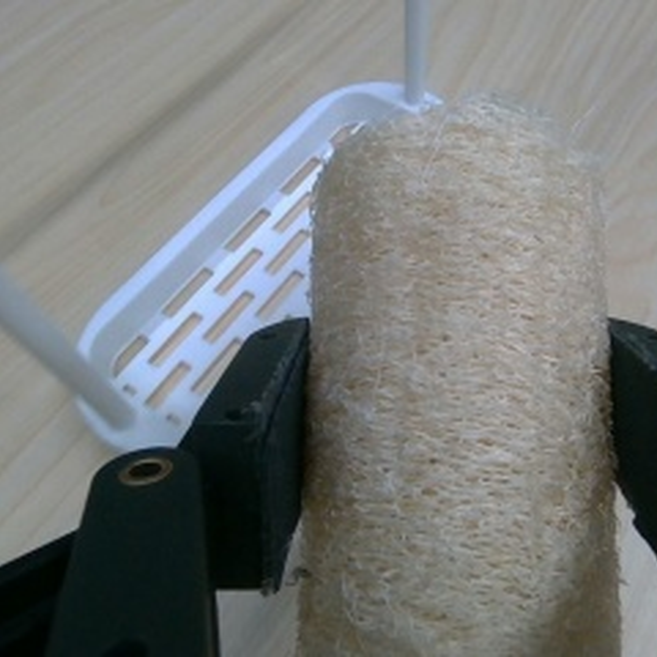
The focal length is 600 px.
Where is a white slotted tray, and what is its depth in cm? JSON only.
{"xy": [220, 286], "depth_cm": 20.4}
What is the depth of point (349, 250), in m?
0.088
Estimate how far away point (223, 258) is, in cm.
20.9
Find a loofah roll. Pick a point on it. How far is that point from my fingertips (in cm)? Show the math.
Where the fingertips would meet: at (453, 368), depth: about 11.4 cm
Loofah roll: at (461, 524), depth: about 7.3 cm
Ahead = object depth - fingertip depth = 7.3 - 11.4 = -4.1 cm
Right of the fingertips: about -0.2 cm
Down from the fingertips: about 1.6 cm
Distance = sqrt(ahead^2 + right^2 + down^2) = sqrt((-4.1)^2 + (-0.2)^2 + 1.6^2) = 4.4 cm
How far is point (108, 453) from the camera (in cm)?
17.5
